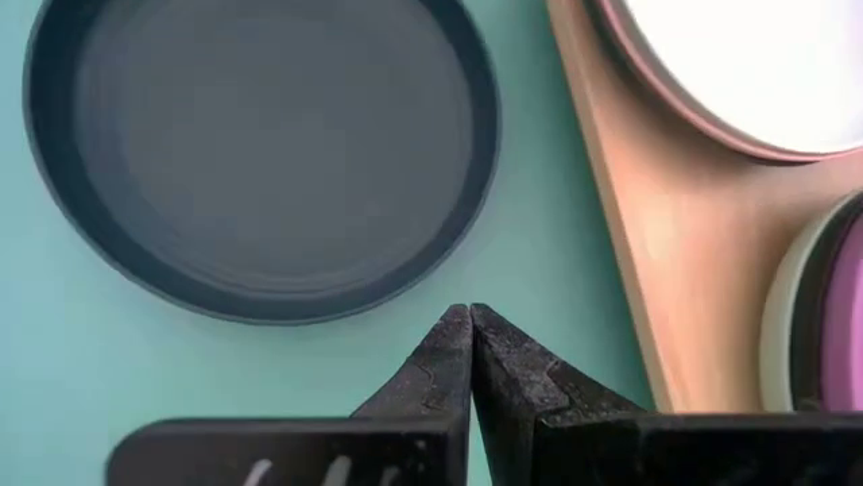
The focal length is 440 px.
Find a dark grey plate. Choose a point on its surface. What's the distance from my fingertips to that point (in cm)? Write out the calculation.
Where the fingertips would meet: at (475, 323), depth ≈ 11.0 cm
Dark grey plate: at (264, 130), depth ≈ 20.2 cm
Ahead = object depth - fingertip depth = 20.2 - 11.0 = 9.2 cm
Right of the fingertips ≈ -8.9 cm
Down from the fingertips ≈ -7.3 cm
Distance = √(ahead² + right² + down²) = √(9.2² + (-8.9)² + (-7.3)²) = 14.7 cm
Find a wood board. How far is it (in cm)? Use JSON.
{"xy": [708, 211], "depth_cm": 22.8}
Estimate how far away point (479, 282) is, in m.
0.229
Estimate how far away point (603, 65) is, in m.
0.217
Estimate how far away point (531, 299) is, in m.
0.236
